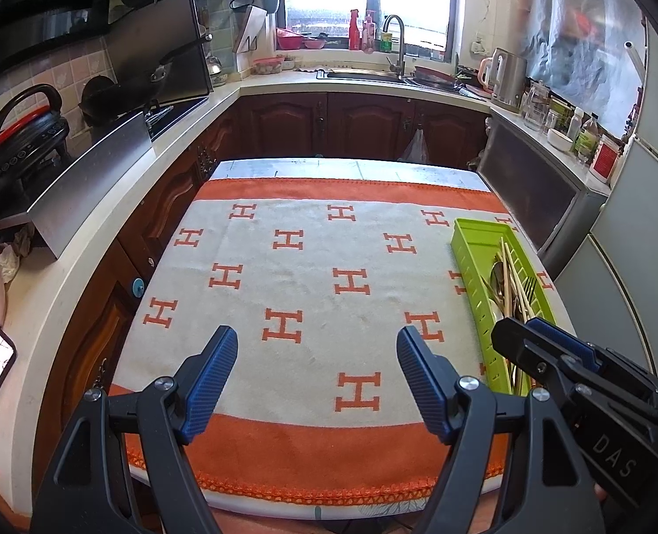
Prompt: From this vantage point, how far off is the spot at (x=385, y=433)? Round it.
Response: Approximately 0.23m.

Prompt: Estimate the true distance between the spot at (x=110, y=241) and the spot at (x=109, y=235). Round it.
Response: Approximately 0.01m.

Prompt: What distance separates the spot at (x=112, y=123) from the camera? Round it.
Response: Approximately 0.50m.

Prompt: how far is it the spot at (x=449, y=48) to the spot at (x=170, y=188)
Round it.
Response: Approximately 1.74m.

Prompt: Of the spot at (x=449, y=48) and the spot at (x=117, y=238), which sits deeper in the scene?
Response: The spot at (x=449, y=48).

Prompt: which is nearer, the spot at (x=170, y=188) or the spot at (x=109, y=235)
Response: The spot at (x=109, y=235).

